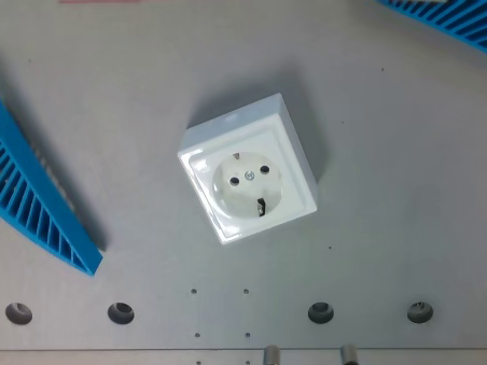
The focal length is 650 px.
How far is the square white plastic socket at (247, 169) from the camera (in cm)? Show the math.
Actual span ≈ 7.3 cm
Edge pixels: (225, 114), (271, 228)
Span in pixels = √((271 − 225)² + (228 − 114)²) = 123 px
Depth = focal length × actual span / span in pixels = 650 × 7.3 / 123 = 38.6 cm
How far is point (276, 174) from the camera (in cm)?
37.4
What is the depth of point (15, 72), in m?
0.377
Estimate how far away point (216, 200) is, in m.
0.367
